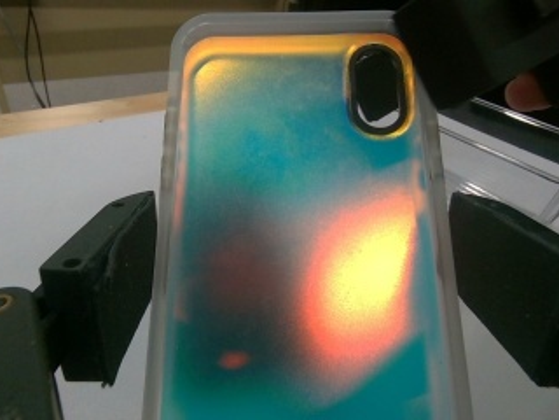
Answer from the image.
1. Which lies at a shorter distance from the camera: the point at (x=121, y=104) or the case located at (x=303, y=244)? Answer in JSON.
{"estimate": "case located at (x=303, y=244)"}
